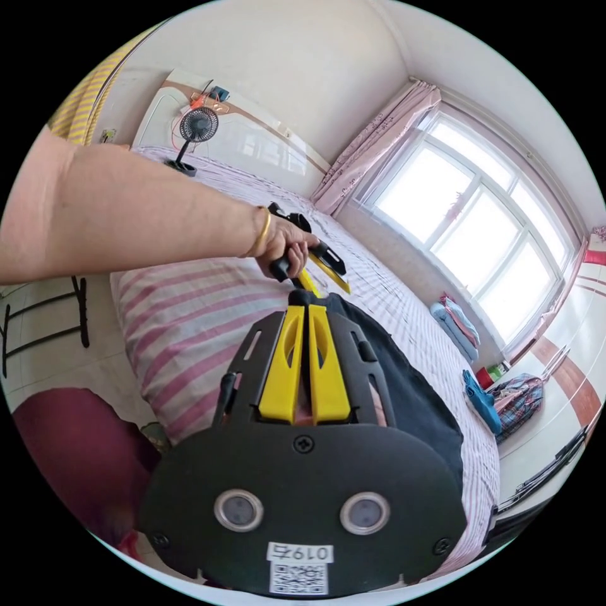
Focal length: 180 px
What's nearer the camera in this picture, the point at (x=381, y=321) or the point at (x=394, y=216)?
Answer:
the point at (x=381, y=321)
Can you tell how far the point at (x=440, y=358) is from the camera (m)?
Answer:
0.964 m
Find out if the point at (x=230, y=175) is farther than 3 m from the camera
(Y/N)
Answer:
N
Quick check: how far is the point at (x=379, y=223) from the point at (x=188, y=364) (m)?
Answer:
3.006 m
